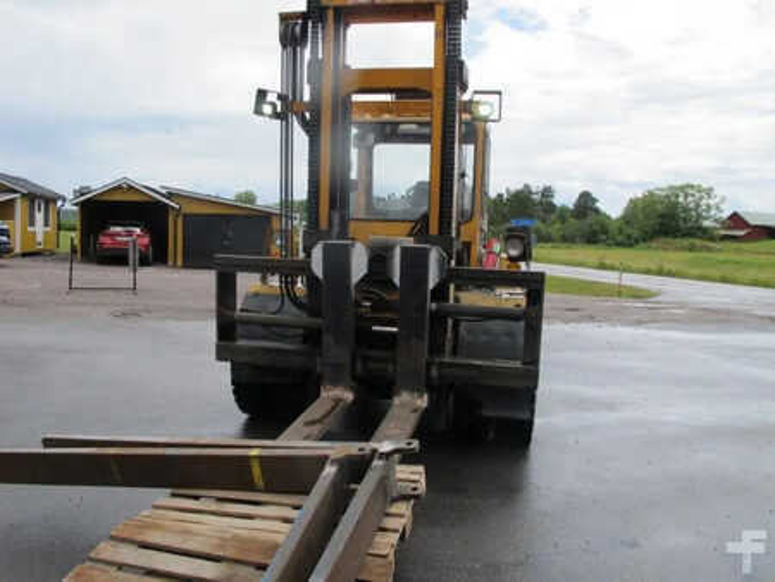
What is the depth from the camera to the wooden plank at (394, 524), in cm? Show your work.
Opposite edges: (379, 523), (403, 526)
Physical span parallel to the image plane ≈ 11.1 cm
Span in the image = sqrt((403 - 379)^2 + (526 - 523)^2) = 24 px
Focal length ≈ 770 px
Distance = focal length * physical span / span in the image = 770 * 11.1 / 24 = 356.1 cm
